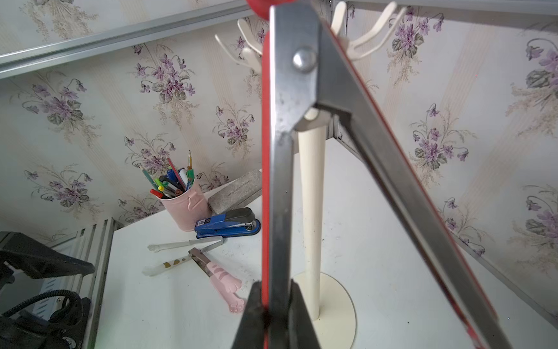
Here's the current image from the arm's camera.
**At what distance from the camera does the cream-white rack at (311, 214) appear (millimetres)? Just the number.**
206

**The spot at pixel (231, 307) and the spot at pixel (76, 209): which is further from the camera?**
spot at pixel (76, 209)

**Find the distance between the spot at pixel (126, 160) and the camera. (Unit: millimetres) Just the number.**
551

**From where this photo was taken, how far away is the spot at pixel (203, 74) (millimetres)? Just the number.**
516

